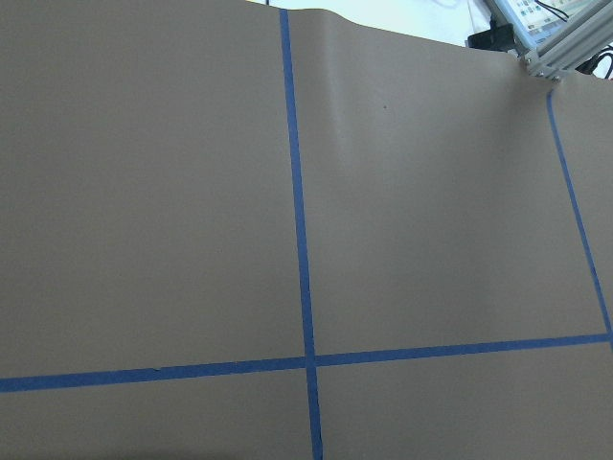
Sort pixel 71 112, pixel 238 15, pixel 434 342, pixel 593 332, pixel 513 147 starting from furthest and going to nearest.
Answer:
pixel 513 147 > pixel 593 332 > pixel 238 15 > pixel 434 342 > pixel 71 112

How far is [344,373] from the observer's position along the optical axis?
415 millimetres

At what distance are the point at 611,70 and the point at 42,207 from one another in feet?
3.025

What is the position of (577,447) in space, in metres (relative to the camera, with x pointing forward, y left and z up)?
(0.483, -0.295, -0.234)

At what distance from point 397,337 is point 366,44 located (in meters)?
0.354

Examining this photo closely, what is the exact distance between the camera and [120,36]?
17.20 inches

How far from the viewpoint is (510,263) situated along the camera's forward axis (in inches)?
20.77

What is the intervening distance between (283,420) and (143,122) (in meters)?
0.299

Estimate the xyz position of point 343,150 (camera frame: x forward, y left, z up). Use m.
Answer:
(0.491, -0.040, 0.090)

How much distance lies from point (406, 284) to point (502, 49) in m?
0.519

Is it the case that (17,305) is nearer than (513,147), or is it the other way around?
(17,305)

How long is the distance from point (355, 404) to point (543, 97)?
0.517 metres

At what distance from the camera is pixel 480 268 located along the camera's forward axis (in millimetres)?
509

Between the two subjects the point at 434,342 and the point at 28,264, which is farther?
the point at 434,342

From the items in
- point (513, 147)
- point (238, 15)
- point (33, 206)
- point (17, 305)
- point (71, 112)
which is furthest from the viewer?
point (513, 147)

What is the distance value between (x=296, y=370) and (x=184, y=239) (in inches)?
6.11

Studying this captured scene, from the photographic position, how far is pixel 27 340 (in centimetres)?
33.6

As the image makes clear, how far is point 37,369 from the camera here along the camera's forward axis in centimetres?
33.3

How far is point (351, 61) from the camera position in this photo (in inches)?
21.00

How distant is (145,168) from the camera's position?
16.02 inches

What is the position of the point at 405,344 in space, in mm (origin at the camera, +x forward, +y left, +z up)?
(447, -99, -112)

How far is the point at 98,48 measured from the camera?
426 mm

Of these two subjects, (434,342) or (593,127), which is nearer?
(434,342)
